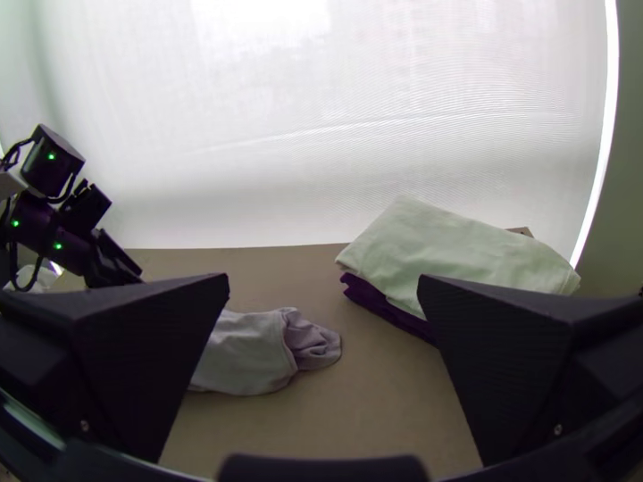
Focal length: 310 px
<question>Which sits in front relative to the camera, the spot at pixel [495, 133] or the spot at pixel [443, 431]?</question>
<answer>the spot at pixel [443, 431]</answer>
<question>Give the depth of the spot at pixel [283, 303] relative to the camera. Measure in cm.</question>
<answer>50.4 cm</answer>
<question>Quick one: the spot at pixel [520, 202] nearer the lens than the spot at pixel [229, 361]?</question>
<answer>no</answer>
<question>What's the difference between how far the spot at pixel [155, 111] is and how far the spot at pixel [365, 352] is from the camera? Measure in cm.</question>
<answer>13.8 cm</answer>
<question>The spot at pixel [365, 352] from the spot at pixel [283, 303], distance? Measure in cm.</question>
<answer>16.8 cm</answer>
